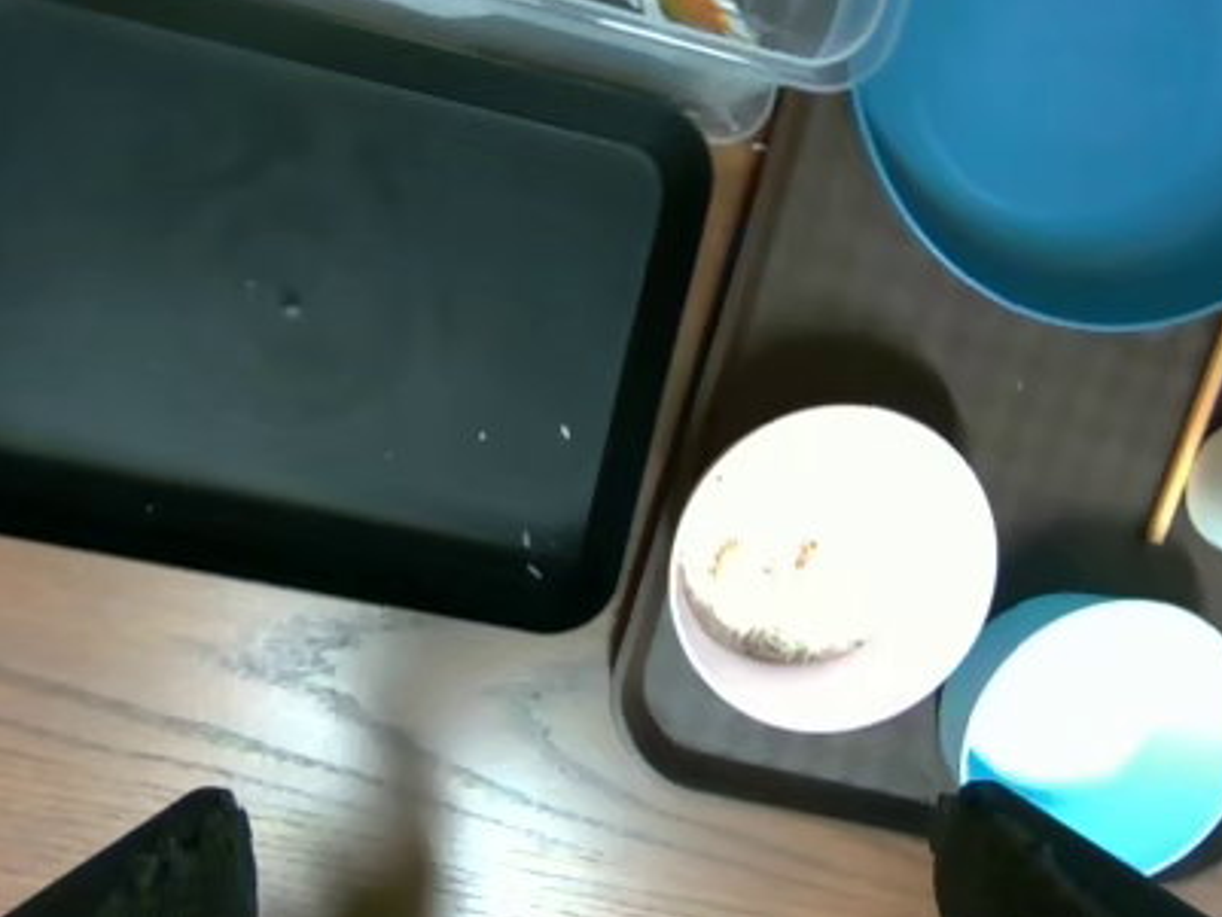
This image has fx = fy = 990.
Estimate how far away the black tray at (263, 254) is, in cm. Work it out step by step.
Physical size ≈ 19.7 cm
Opposite edges: (191, 565), (294, 11)
Apparent size = √((294 − 191)² + (565 − 11)²) = 563 px
Depth = focal length × physical size / apparent size = 990 × 19.7 / 563 = 34.6 cm
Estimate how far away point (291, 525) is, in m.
0.38
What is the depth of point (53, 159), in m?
0.34
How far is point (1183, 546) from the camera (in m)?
0.41
